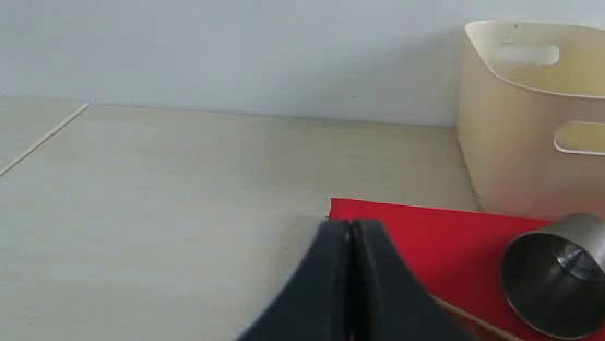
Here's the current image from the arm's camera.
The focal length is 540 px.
tip-to-cup offset: Right 162 mm; down 185 mm; forward 242 mm
the bin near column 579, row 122 left or right of hand: Right
estimated depth of the bin: 429 mm
